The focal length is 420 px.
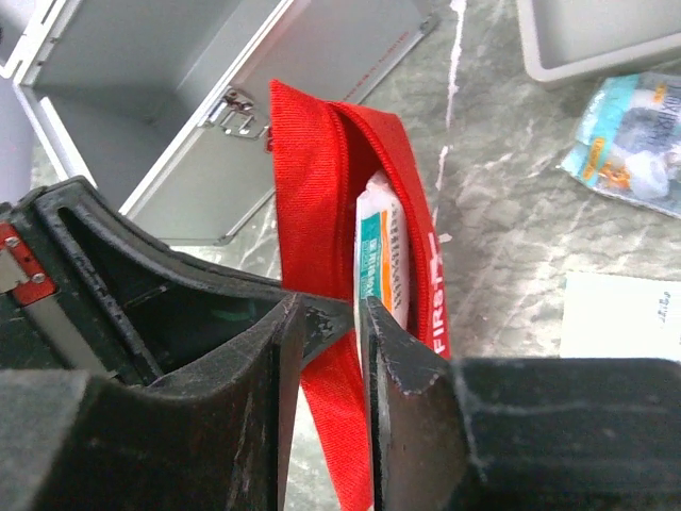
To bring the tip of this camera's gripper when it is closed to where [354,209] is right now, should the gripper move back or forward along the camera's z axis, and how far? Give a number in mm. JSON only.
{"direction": "forward", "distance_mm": 27}

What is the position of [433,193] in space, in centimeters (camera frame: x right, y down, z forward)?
(6.0, -4.2, 29.4)

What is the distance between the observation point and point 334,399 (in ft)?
0.58

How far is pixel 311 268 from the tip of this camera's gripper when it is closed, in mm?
30

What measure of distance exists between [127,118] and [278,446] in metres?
0.38

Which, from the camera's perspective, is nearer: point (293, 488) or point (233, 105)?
point (233, 105)

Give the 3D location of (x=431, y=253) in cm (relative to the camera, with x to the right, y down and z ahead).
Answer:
(3.8, 0.1, 19.2)

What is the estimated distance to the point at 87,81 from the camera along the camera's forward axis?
0.34 m

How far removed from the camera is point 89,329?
0.11 meters

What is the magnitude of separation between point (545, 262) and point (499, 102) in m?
0.11

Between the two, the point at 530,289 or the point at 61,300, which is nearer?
the point at 61,300

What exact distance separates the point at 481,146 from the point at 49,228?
24.8cm

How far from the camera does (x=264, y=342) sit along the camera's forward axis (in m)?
0.10

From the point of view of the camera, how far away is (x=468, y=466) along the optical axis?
3.0 cm

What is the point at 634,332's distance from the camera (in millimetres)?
242

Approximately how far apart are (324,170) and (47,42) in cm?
27.4

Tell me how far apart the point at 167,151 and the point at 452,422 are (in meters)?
0.24

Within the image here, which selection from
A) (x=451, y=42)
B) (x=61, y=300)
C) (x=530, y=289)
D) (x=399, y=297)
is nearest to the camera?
(x=61, y=300)

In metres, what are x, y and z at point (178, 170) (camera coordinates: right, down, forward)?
(-0.103, -0.050, 0.253)

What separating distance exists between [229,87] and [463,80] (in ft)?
0.52

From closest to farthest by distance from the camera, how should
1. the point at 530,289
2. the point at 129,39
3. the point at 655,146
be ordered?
the point at 655,146, the point at 530,289, the point at 129,39

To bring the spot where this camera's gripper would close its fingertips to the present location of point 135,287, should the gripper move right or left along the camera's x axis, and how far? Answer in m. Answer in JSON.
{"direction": "left", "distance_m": 0.063}

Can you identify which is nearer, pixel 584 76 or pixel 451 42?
pixel 584 76

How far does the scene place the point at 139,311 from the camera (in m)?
0.14

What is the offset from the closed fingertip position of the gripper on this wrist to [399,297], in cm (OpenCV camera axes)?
(2.5, 0.3, 3.2)

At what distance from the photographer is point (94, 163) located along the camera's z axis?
0.30m

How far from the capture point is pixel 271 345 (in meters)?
0.10
